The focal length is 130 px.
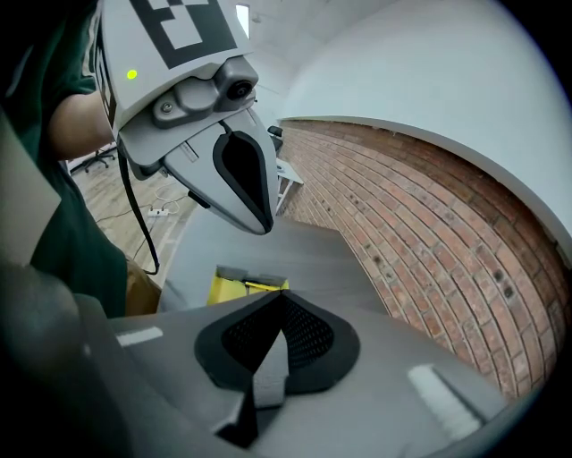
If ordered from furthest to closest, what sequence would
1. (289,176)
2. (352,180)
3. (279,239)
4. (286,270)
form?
(289,176) → (352,180) → (279,239) → (286,270)

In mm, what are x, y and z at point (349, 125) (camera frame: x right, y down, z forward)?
(509, -814, 884)

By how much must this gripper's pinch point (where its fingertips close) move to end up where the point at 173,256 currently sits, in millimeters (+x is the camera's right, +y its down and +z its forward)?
(-297, 28, 194)

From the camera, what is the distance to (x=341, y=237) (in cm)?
79.7

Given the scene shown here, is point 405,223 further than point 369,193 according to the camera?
No

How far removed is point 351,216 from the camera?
783 millimetres

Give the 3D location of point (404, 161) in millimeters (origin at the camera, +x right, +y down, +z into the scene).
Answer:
(593, -325, 508)

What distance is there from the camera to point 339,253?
2.142 feet

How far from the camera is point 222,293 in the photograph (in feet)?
0.975

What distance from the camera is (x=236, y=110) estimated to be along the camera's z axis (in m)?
0.081

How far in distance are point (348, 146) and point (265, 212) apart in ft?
3.512

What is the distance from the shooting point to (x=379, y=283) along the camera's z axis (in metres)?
0.543

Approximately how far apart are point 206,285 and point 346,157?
110.0cm

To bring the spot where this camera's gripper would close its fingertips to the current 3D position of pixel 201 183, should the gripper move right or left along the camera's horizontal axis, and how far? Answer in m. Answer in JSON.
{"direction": "left", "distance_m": 0.045}

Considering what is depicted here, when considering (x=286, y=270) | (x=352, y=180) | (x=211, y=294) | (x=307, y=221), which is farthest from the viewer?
(x=307, y=221)

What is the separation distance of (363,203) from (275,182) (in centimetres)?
74.4

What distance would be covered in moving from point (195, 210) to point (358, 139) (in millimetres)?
1076

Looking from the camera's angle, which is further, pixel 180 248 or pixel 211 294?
pixel 180 248

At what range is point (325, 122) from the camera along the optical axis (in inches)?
46.99

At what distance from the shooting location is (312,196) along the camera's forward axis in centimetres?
120.1

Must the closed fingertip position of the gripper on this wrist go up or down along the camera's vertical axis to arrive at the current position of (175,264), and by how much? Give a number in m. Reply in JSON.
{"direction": "down", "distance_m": 0.046}

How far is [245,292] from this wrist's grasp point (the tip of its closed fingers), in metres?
0.269

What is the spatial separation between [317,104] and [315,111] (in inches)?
3.93

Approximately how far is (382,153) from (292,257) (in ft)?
2.510

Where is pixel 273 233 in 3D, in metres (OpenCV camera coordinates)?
(-0.050, 0.031, 0.561)

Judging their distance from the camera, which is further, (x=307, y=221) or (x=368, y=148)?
(x=307, y=221)

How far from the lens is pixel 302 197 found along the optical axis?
53.39 inches
